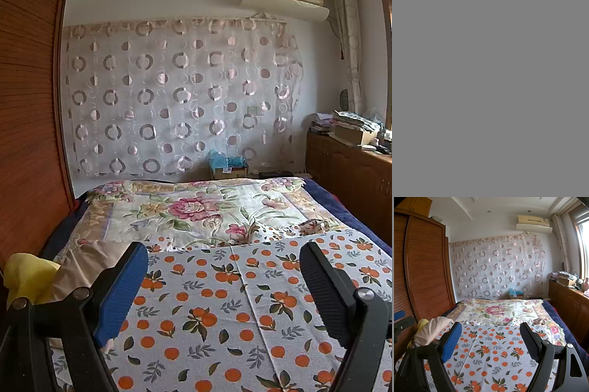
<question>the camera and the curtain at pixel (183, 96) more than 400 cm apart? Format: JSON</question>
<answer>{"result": false}</answer>
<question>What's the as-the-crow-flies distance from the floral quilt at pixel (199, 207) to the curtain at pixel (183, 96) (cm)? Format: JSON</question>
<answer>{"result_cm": 111.4}</answer>
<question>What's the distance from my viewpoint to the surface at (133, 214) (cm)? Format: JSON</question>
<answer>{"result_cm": 112.9}</answer>
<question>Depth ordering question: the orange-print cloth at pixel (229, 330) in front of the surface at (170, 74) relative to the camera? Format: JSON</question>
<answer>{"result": true}</answer>
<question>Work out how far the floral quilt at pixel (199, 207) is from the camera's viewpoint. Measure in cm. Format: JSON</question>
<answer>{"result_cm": 120.2}</answer>
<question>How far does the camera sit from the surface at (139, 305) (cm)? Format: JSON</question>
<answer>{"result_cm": 34.6}</answer>
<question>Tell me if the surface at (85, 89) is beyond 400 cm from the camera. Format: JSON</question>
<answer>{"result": false}</answer>
